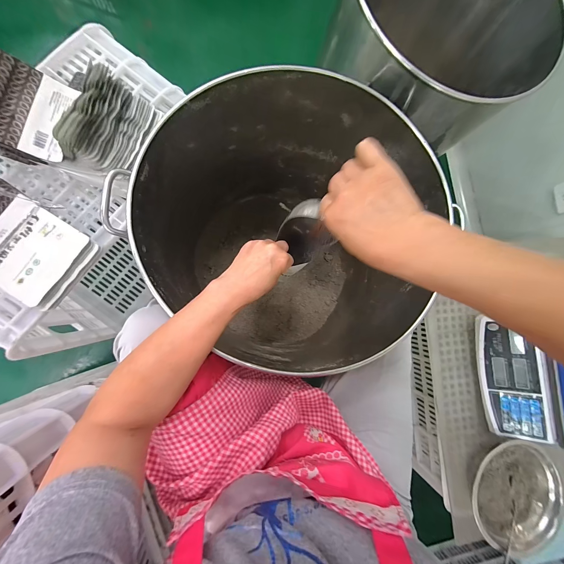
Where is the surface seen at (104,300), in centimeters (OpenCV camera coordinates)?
(-58.0, 6.1, 81.0)

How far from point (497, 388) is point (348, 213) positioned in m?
0.622

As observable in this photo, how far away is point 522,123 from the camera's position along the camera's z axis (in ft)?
2.701

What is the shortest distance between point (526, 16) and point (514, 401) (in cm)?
90.3

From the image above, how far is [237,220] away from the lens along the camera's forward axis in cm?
93.2

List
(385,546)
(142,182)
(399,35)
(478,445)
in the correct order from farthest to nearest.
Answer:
1. (399,35)
2. (478,445)
3. (142,182)
4. (385,546)

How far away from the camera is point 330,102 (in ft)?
1.553

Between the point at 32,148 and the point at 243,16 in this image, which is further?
the point at 243,16

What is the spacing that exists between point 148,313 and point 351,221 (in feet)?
1.044

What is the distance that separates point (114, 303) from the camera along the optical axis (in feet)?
2.692

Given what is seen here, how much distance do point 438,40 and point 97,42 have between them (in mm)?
849

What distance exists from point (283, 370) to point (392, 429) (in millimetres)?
269

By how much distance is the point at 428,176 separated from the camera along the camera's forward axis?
456mm

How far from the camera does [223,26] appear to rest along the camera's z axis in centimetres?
104.6

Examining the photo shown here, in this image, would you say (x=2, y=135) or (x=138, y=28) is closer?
(x=2, y=135)

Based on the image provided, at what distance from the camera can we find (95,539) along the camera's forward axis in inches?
7.13

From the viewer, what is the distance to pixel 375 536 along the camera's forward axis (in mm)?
200

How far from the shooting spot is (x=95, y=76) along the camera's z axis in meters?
0.359

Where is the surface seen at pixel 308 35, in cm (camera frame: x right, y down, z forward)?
(11.7, -107.3, 107.8)

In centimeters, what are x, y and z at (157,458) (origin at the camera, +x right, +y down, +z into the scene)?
(-19.3, 27.3, 38.3)

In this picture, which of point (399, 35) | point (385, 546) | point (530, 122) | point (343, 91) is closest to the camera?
point (385, 546)

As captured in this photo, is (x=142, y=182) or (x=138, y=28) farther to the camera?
(x=138, y=28)

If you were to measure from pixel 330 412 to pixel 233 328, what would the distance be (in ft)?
1.099
